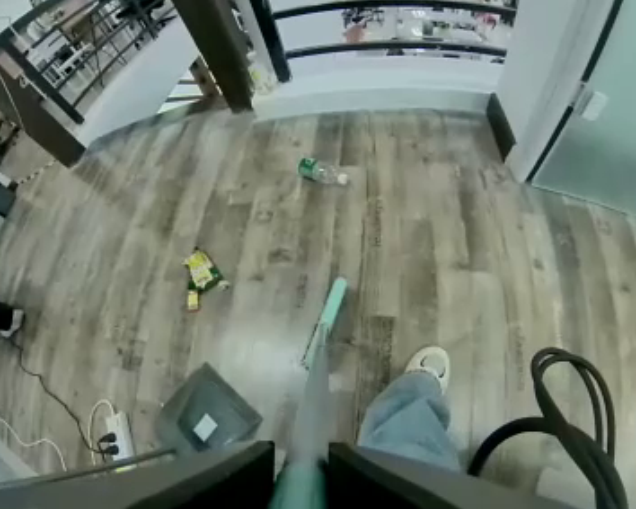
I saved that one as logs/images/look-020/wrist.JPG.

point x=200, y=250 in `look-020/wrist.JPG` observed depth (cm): 91.2
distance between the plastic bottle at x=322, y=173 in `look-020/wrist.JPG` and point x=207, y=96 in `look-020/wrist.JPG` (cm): 329.6
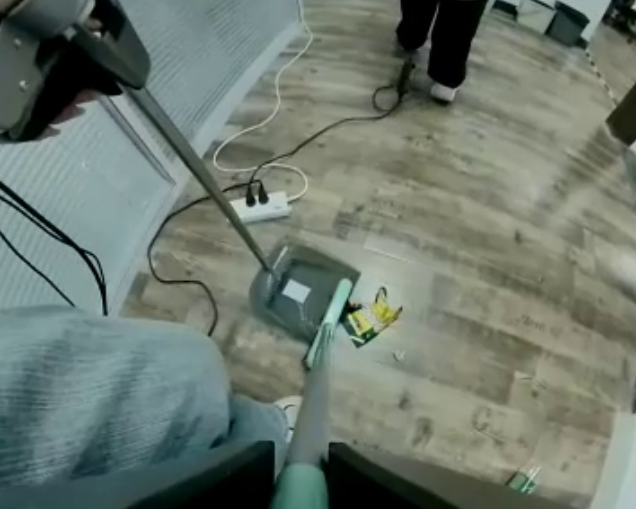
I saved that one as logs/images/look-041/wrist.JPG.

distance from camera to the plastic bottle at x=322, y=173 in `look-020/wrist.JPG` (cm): 97.8
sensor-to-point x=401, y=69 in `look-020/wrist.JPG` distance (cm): 110.0
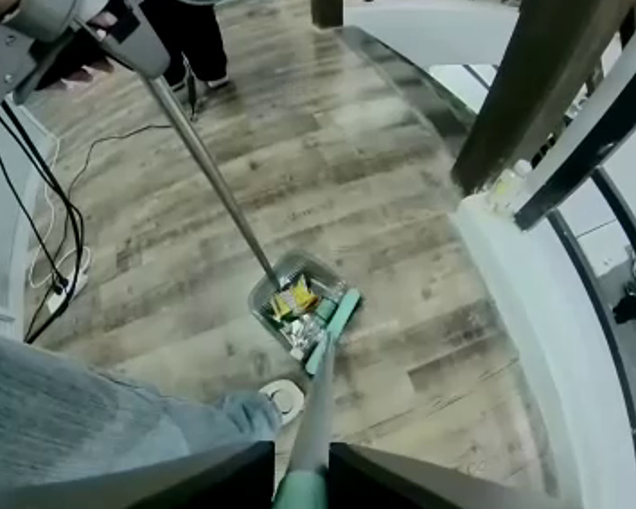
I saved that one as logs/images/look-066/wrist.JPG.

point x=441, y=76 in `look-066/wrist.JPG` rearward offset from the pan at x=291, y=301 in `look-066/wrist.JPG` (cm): 147.0
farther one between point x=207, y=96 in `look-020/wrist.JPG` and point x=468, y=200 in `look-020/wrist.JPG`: point x=207, y=96 in `look-020/wrist.JPG`
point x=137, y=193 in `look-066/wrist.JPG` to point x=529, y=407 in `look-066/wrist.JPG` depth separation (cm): 40.9
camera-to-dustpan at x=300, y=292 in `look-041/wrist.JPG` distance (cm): 77.1
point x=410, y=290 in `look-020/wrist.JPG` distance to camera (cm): 73.2
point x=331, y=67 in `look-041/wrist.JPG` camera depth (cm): 125.3
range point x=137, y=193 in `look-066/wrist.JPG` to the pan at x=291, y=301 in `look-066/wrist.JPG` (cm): 81.9
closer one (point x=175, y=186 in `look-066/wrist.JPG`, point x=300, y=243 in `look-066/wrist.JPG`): point x=300, y=243 in `look-066/wrist.JPG`
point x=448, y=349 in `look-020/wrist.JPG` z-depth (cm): 63.7
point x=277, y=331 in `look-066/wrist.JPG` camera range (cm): 71.1
